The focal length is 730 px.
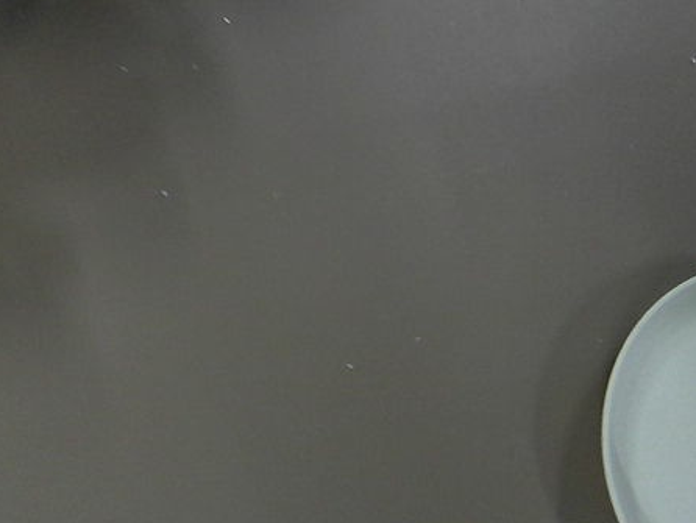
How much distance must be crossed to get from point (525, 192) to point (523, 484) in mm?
162

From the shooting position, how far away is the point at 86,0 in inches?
16.28

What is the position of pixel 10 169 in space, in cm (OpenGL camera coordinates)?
(-18.0, 4.9, -38.7)

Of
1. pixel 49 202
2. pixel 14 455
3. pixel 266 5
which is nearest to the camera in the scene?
pixel 14 455

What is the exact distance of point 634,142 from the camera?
43.5 centimetres

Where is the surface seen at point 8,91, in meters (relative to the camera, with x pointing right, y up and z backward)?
(-0.185, 0.093, -0.396)

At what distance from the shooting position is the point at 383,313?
393mm

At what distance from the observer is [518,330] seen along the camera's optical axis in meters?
0.40

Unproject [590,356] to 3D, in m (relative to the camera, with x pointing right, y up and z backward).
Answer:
(0.134, -0.053, -0.402)

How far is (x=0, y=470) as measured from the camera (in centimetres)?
35.2

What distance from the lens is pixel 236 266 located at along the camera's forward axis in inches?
15.31

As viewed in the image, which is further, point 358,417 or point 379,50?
point 379,50

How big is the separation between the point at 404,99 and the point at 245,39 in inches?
3.84

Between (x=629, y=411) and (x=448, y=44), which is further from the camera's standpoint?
(x=448, y=44)

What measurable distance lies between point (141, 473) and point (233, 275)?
0.11 metres

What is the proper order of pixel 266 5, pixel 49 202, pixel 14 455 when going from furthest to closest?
pixel 266 5 → pixel 49 202 → pixel 14 455

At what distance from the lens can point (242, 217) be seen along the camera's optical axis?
396 mm

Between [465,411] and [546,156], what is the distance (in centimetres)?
15.5

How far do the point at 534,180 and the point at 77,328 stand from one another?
0.868 ft

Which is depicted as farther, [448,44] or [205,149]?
[448,44]

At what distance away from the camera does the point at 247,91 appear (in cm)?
41.2

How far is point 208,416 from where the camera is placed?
14.55 inches

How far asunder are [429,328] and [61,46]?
0.844 ft
